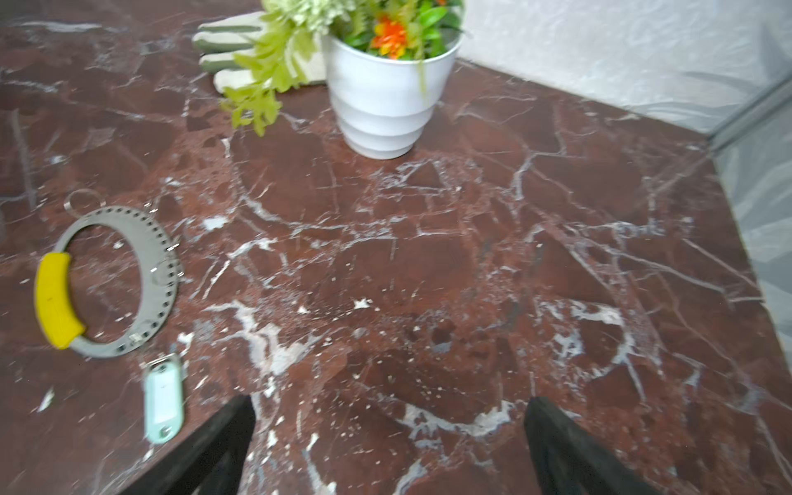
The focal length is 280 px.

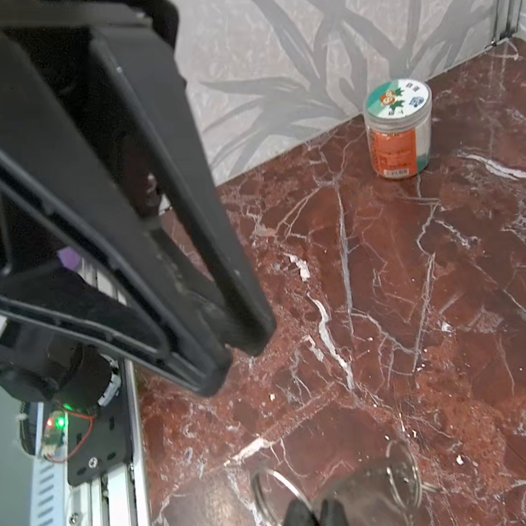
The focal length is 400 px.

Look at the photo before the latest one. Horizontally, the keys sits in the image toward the left.
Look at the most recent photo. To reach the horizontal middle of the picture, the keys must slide left.
